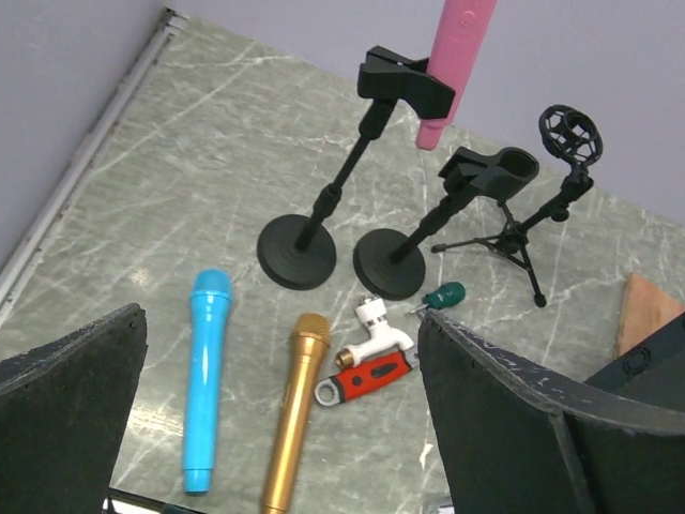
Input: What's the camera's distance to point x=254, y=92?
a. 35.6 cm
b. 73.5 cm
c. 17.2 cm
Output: b. 73.5 cm
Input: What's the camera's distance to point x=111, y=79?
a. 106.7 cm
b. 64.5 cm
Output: b. 64.5 cm
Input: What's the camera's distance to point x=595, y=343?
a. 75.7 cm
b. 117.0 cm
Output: a. 75.7 cm
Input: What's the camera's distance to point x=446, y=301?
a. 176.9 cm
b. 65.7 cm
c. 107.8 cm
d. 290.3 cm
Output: b. 65.7 cm
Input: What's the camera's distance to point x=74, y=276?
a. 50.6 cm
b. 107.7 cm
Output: a. 50.6 cm
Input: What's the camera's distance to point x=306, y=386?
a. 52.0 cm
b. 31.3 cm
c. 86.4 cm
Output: a. 52.0 cm
